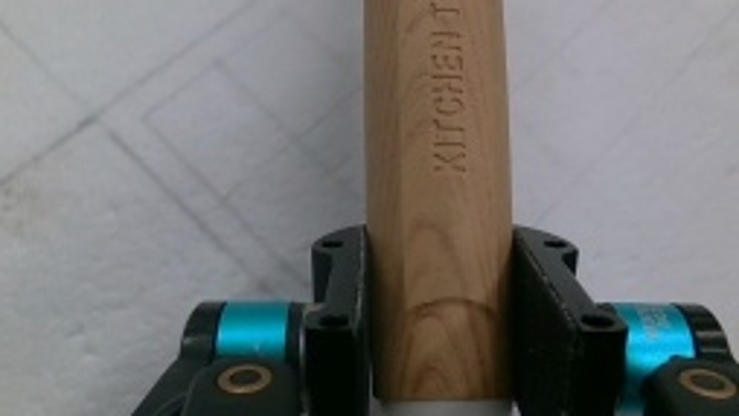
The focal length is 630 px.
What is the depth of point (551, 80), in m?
0.146
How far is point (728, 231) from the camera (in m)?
0.141
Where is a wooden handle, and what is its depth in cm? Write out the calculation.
Pixel: (434, 48)
Edges: (366, 168), (506, 165)
Apparent size = √((506 − 366)² + (168 − 165)²) = 140 px
True size ≈ 2.0 cm
Distance = focal length × true size / apparent size = 630 × 2.0 / 140 = 9.0 cm
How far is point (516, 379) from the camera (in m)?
0.086
